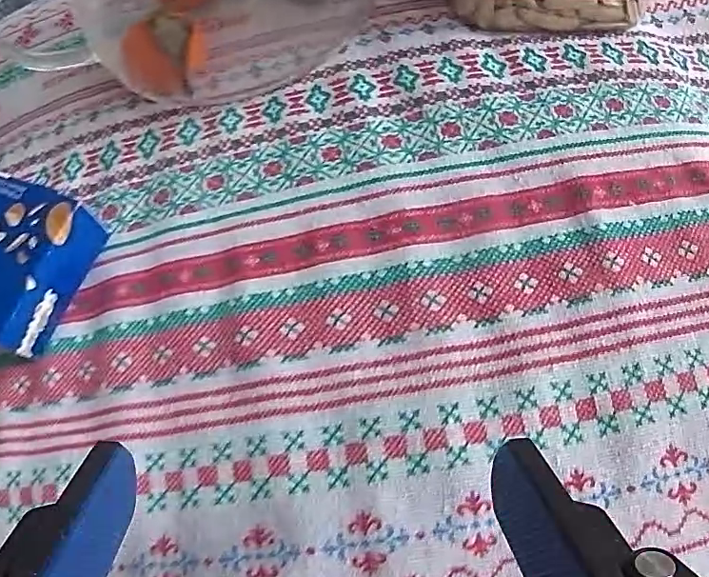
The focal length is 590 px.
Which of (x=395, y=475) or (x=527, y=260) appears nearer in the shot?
(x=395, y=475)

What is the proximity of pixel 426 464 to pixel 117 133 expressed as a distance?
18.4 cm

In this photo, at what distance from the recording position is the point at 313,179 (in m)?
0.204

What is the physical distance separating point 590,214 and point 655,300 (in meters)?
0.035

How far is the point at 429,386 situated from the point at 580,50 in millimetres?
154

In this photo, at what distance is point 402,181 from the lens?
0.645 feet

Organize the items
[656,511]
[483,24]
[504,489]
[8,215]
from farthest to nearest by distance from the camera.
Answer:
[483,24] > [8,215] > [656,511] > [504,489]

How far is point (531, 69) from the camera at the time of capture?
21.4cm

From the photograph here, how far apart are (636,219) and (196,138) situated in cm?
16.6

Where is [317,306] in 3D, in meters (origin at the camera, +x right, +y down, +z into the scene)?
(-0.011, 0.005, 0.182)

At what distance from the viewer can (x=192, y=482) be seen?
16.2 cm

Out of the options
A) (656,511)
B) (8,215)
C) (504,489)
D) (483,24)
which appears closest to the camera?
(504,489)

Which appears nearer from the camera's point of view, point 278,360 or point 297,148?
point 278,360

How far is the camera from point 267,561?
148 mm

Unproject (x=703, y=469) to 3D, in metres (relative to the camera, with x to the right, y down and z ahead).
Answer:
(0.100, 0.051, 0.140)

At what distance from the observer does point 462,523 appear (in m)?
0.146

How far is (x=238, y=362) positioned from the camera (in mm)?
177

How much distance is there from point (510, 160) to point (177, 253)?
0.395 ft

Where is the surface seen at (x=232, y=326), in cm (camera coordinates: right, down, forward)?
(-3.8, 1.2, 18.3)

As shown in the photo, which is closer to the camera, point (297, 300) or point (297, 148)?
point (297, 300)

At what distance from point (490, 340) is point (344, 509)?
0.064 metres

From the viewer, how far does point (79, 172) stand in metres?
0.225

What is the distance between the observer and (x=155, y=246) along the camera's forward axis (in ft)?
0.661
